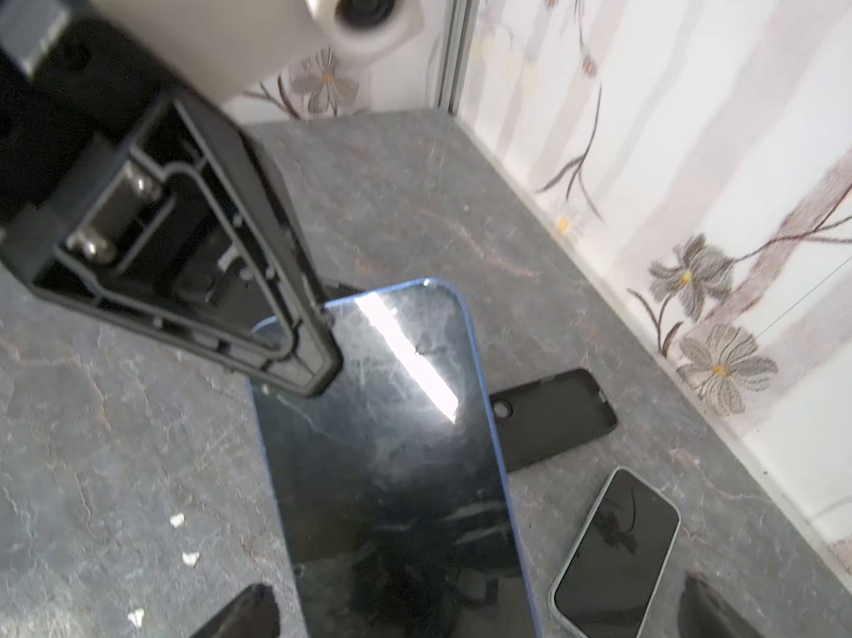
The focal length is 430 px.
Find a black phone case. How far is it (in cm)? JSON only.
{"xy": [553, 417], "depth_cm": 44.6}
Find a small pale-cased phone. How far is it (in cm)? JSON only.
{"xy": [617, 565], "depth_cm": 37.1}
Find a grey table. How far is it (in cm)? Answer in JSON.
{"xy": [10, 426], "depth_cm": 32.9}
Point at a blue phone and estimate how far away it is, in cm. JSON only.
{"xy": [395, 472], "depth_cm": 13.0}
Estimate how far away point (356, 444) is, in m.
0.130
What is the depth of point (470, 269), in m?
0.537
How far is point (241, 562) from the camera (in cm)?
31.7
